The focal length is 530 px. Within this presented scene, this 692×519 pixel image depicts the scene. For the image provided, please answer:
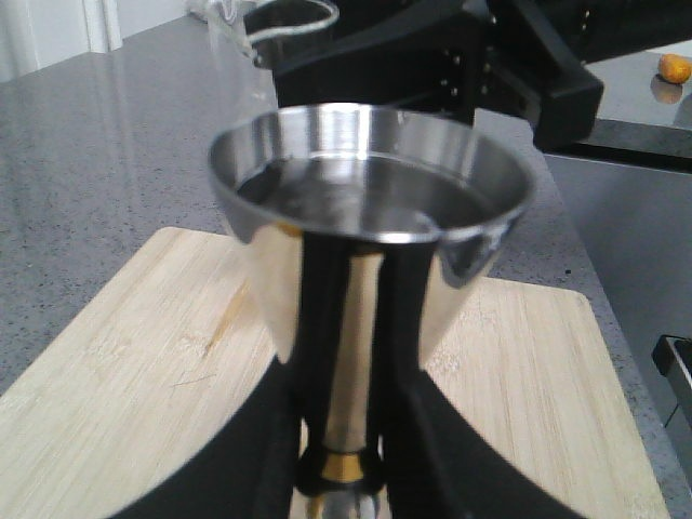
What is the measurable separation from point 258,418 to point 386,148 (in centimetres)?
5.6

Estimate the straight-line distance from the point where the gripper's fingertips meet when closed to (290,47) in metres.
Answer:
0.124

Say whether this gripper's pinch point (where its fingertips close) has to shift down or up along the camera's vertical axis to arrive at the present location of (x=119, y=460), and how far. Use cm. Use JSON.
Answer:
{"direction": "down", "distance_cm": 5.4}

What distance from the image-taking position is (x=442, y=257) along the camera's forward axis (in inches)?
2.62

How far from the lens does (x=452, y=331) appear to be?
0.294 meters

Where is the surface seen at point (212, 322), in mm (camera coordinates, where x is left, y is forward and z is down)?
(71, 283, 45)

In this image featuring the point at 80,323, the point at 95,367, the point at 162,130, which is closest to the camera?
the point at 95,367

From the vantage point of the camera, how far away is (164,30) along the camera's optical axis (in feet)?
3.065

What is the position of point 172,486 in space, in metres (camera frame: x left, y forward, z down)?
(0.022, 0.067, 0.031)

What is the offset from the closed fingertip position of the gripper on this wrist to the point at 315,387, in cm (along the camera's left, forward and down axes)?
(0.5, -3.0, -0.9)

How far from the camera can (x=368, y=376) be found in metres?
0.082

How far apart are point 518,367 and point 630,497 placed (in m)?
0.075

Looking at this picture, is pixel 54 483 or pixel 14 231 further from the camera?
pixel 14 231

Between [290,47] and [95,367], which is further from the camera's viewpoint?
[95,367]

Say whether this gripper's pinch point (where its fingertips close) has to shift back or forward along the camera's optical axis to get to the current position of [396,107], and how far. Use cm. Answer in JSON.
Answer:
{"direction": "forward", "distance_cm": 8.3}

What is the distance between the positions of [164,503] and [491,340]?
25.0 cm

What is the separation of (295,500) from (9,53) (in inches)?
28.61

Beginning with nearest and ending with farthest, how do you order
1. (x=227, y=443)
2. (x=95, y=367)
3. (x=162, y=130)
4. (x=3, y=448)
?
(x=227, y=443), (x=3, y=448), (x=95, y=367), (x=162, y=130)

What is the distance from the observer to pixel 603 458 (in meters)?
0.232

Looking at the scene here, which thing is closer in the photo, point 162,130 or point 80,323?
point 80,323

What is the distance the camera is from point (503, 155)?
94mm

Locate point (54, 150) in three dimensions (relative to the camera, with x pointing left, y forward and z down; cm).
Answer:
(26.4, 48.8, -7.9)

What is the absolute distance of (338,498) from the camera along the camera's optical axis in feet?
0.322

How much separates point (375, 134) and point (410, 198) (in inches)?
0.58

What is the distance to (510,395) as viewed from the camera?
0.849 feet

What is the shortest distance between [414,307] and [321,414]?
0.031 metres

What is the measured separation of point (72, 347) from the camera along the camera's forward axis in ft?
0.849
